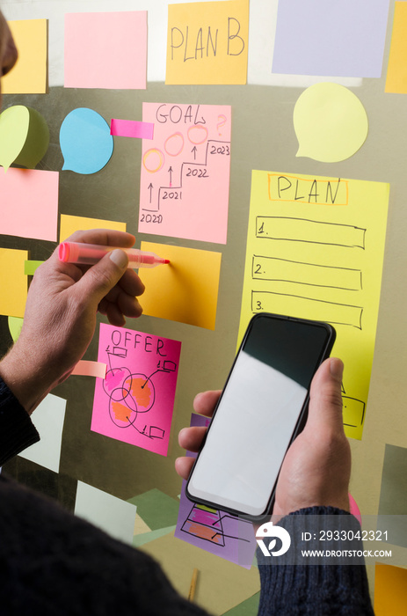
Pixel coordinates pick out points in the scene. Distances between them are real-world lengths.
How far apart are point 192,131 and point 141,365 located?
0.29 meters

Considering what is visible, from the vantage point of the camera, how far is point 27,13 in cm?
65

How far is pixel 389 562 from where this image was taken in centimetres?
48

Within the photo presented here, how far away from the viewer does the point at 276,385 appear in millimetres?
478

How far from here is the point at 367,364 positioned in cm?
47

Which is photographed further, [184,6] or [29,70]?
[29,70]

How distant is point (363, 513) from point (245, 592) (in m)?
0.18

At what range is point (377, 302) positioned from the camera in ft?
1.52

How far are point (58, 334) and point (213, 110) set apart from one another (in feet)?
0.99

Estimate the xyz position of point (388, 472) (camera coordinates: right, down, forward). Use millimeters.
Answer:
(182, 161, 478)

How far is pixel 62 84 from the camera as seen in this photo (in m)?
0.64

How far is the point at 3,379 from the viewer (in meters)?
0.54

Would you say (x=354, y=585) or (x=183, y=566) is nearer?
(x=354, y=585)

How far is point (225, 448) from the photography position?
0.49 metres

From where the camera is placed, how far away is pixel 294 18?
463 millimetres

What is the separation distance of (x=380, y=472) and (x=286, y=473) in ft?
0.37

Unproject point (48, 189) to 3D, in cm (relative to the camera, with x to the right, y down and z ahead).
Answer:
(-21, -16, 67)

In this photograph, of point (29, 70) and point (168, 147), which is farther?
point (29, 70)

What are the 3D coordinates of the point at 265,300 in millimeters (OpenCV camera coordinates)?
(66, -8, 521)

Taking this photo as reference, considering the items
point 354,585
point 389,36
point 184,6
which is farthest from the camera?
point 184,6

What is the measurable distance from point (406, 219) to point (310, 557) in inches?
11.7

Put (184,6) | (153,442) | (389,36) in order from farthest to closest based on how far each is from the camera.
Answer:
(153,442) → (184,6) → (389,36)

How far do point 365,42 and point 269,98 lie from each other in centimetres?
10
